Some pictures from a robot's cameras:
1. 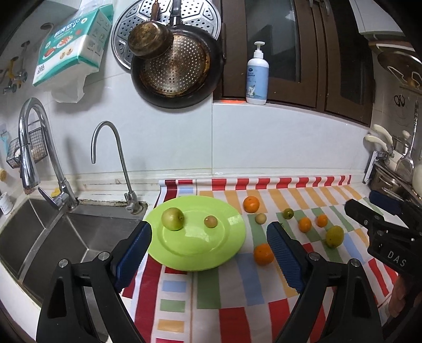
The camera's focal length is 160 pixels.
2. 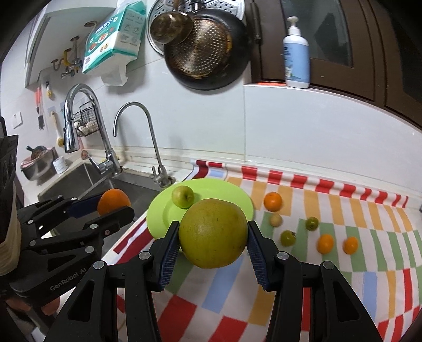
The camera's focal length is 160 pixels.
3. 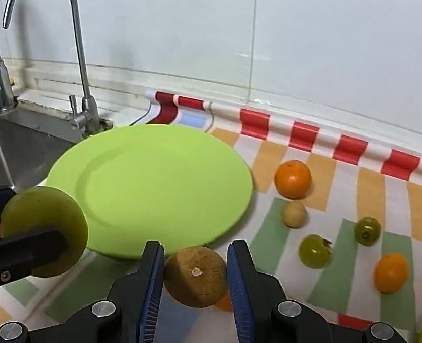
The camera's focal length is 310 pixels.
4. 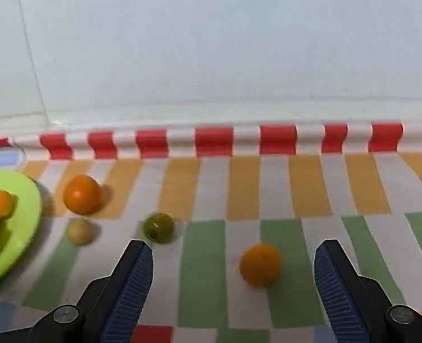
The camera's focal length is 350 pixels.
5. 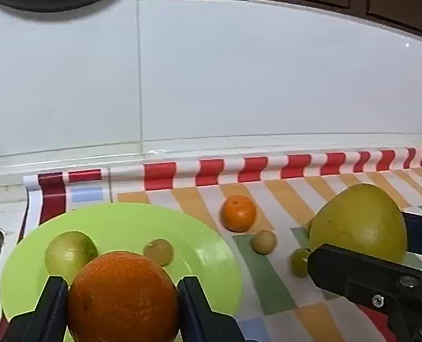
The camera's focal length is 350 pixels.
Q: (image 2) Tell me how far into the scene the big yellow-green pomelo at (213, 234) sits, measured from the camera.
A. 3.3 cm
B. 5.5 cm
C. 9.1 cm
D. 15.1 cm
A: C. 9.1 cm
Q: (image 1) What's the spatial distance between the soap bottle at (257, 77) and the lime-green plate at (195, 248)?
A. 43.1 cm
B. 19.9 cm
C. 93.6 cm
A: A. 43.1 cm
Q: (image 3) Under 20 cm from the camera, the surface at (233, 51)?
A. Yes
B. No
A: B. No
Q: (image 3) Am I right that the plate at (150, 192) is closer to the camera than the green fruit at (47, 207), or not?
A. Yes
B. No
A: B. No
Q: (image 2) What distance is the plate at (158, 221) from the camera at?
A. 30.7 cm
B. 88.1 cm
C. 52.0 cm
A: A. 30.7 cm
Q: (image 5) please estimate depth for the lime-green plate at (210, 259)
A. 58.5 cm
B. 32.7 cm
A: B. 32.7 cm
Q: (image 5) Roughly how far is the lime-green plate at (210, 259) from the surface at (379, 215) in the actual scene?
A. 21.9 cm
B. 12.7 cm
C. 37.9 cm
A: A. 21.9 cm
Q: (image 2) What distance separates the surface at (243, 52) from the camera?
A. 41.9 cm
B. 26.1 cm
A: B. 26.1 cm
